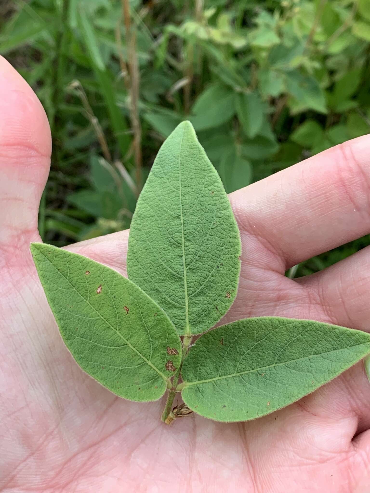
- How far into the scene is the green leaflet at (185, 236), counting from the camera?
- About 196 mm.
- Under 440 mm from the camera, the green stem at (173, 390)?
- Yes.
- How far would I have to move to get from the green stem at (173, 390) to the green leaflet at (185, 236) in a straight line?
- About 41 mm.
